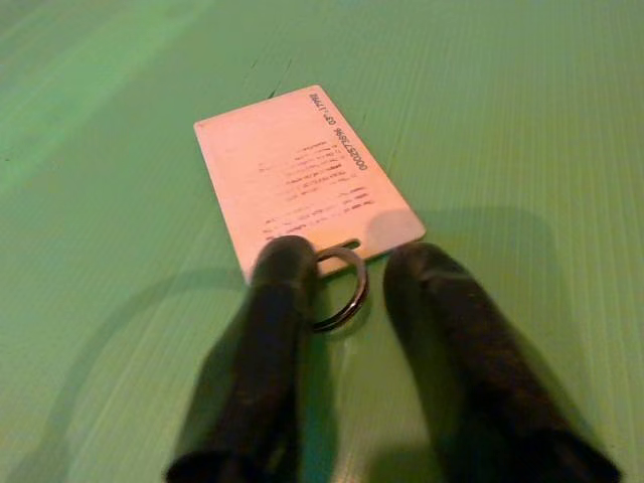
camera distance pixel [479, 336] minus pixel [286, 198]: -5.8 centimeters
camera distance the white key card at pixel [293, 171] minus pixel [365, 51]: -4.3 centimeters
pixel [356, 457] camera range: 8.7 centimeters
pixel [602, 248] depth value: 10.6 centimeters
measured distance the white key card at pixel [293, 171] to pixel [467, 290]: 7.1 centimeters
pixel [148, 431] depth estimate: 10.1 centimeters
